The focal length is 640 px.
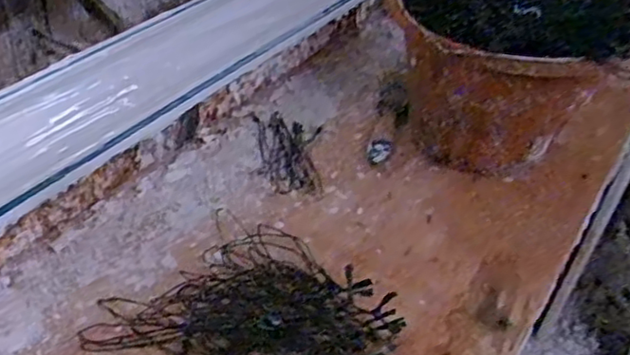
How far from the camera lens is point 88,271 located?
0.571 meters

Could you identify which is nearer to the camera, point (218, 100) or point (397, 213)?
point (397, 213)

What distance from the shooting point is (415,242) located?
2.175 feet

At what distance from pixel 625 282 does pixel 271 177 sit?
4.408 ft

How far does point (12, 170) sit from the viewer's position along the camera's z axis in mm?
605

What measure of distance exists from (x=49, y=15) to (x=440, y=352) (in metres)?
2.191

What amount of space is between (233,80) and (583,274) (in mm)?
1351

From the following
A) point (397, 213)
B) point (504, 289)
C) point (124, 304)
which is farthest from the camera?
point (397, 213)

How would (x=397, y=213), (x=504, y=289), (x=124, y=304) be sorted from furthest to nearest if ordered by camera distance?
(x=397, y=213)
(x=504, y=289)
(x=124, y=304)

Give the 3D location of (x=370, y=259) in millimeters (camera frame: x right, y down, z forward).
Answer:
(52, 80, 640)

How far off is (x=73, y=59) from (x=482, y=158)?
50.8 cm

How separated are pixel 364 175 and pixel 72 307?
13.77 inches

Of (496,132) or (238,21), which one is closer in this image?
(496,132)

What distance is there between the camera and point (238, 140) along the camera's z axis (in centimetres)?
75.8

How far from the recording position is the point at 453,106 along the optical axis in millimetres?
713

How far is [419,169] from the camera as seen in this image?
29.43 inches

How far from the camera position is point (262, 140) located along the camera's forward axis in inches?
29.80

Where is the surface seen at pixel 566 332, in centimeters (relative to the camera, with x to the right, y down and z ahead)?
(58.4, 36.6, 160.6)

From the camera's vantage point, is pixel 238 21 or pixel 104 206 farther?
pixel 238 21

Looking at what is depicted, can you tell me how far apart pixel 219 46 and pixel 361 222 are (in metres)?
0.301

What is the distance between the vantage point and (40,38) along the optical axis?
2345 mm

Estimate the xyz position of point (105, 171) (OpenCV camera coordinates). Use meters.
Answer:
(-0.213, -0.006, 0.634)

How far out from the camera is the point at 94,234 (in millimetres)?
606
